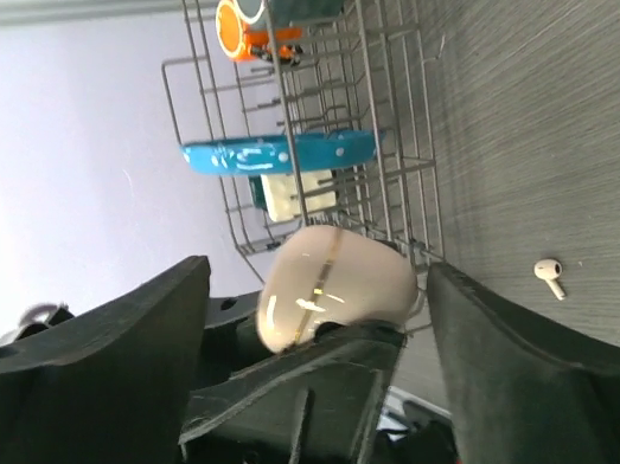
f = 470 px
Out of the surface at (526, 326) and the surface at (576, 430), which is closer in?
The surface at (576, 430)
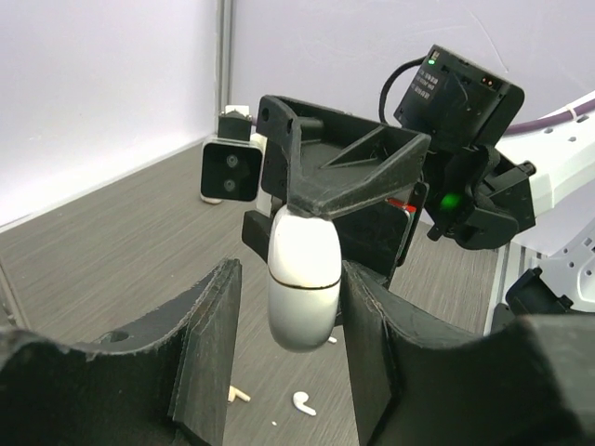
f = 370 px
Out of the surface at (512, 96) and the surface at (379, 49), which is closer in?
The surface at (512, 96)
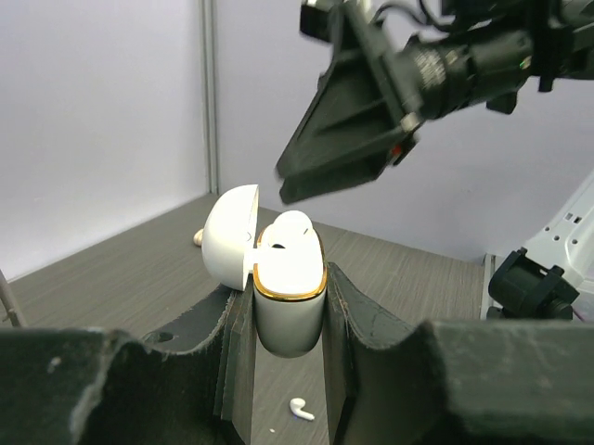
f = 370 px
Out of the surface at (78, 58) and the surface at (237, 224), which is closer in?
The surface at (237, 224)
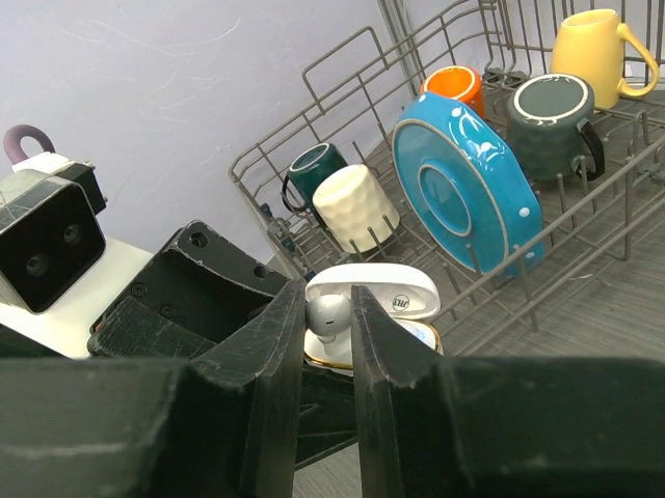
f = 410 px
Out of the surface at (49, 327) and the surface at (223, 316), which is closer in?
The surface at (49, 327)
